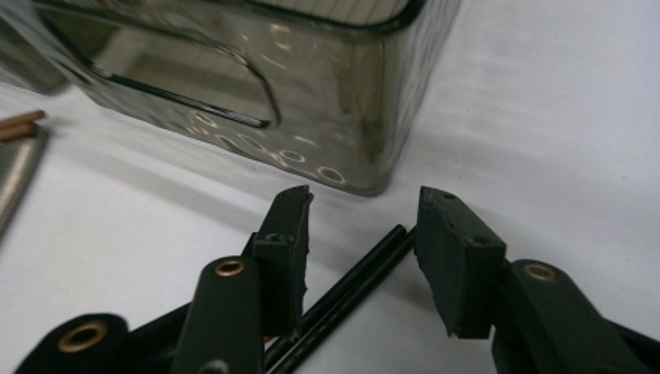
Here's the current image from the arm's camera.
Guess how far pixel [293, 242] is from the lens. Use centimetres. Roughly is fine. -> 7 cm
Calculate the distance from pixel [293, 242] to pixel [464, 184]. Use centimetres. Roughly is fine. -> 8 cm
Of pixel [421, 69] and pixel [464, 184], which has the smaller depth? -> pixel [421, 69]
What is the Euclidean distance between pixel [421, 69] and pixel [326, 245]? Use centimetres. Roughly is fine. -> 7 cm
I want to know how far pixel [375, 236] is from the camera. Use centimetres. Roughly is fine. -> 12 cm
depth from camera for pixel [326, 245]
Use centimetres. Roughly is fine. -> 12 cm
